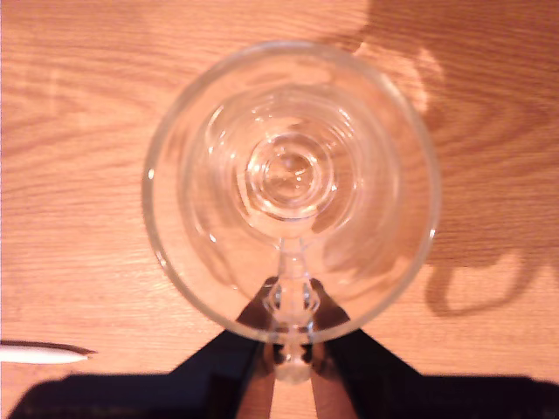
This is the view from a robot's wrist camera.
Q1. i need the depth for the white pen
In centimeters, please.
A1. 21.3 cm.

